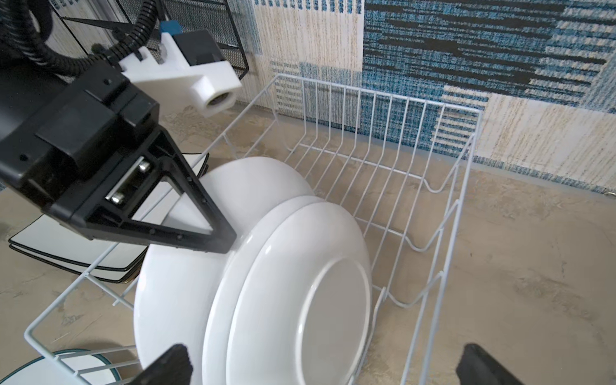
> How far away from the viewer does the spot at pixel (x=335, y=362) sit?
approximately 23.3 centimetres
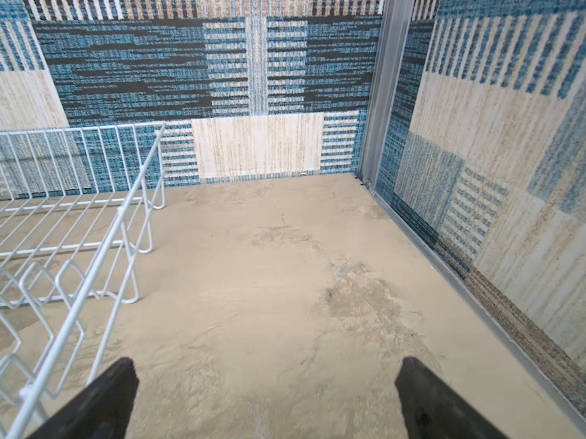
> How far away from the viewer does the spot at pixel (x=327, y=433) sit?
approximately 20.2 centimetres
